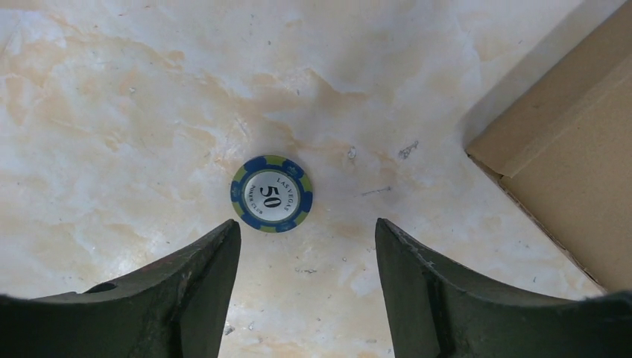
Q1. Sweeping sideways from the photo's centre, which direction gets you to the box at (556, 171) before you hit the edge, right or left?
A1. right

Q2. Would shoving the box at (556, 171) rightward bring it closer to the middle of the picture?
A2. no

